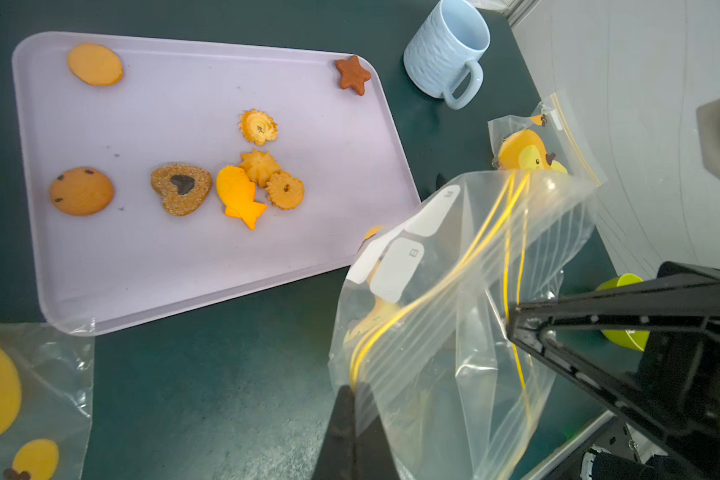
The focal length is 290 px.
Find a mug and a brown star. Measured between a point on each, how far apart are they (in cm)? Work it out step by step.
Mug: pixel (448, 45), depth ≈ 38.7 cm
Brown star: pixel (355, 75), depth ≈ 38.4 cm
Gap across the image ≈ 13.3 cm
Depth gap = 38.7 − 38.4 = 0.3 cm
Distance = √(gap across the image² + depth gap²) = √(13.3² + 0.3²) = 13.3 cm
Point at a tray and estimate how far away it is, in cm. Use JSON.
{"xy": [130, 265], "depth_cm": 24.8}
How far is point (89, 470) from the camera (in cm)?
20.8
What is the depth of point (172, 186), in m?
0.271
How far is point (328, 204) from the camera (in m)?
0.336
